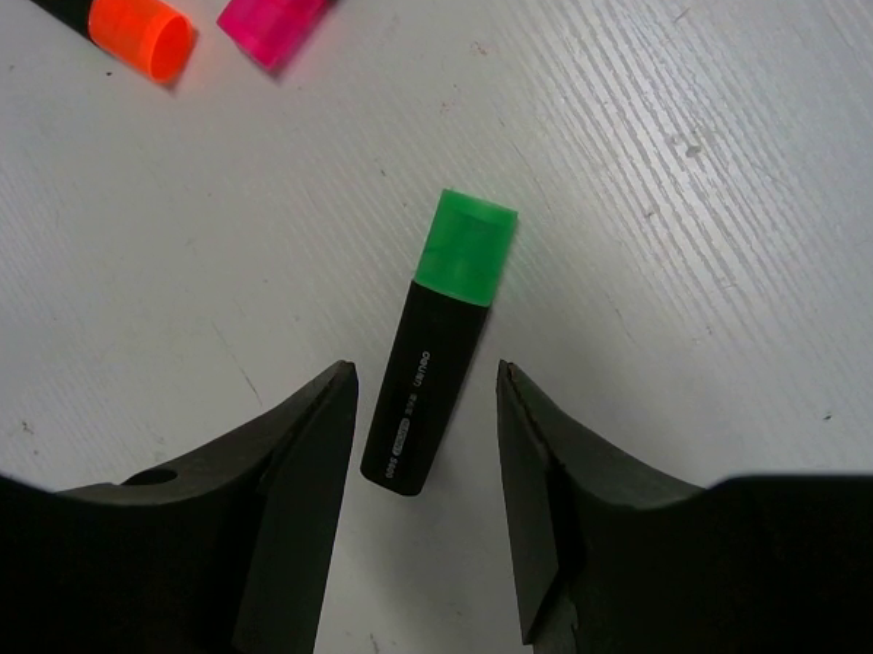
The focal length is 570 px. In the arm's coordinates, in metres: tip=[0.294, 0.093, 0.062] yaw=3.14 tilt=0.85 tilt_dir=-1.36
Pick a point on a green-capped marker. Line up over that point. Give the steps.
Green-capped marker: at (456, 278)
Spot straight below the gripper: (459, 356)
Gap right in the picture ≈ 0.000 m
Gap up in the picture ≈ 0.025 m
Picture right, in the arm's axes = (cos(yaw), sin(yaw)) = (cos(3.14), sin(3.14)) = (-1.000, 0.002)
Picture up, in the arm's axes = (-sin(yaw), cos(yaw)) = (-0.002, -1.000)
Move = gap right · picture right + gap up · picture up = 0.000 · (-1.000, 0.002) + 0.025 · (-0.002, -1.000) = (0.000, -0.025) m
New position = tip + move = (0.294, 0.093) + (0.000, -0.025) = (0.294, 0.068) m
Distance to move = √(0.000² + (-0.025)²) = 0.025 m
Lined up already (within 0.02 m)? 0.025 ≥ 0.02, so no
